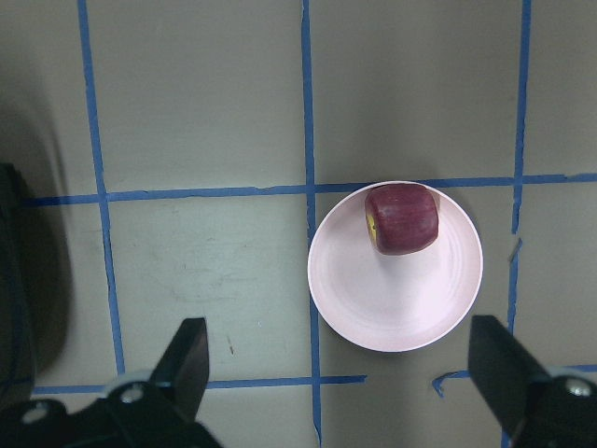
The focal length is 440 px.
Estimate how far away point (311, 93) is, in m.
0.487
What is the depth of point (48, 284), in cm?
52.0
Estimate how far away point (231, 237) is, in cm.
51.3
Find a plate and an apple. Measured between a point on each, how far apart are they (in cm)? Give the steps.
Plate: at (384, 302), depth ≈ 52.4 cm
Apple: at (401, 210), depth ≈ 43.1 cm
Offset across the image ≈ 10.8 cm
Depth offset = 52.4 - 43.1 = 9.3 cm
Total distance = sqrt(offset across the image^2 + depth offset^2) = sqrt(10.8^2 + 9.3^2) = 14.3 cm
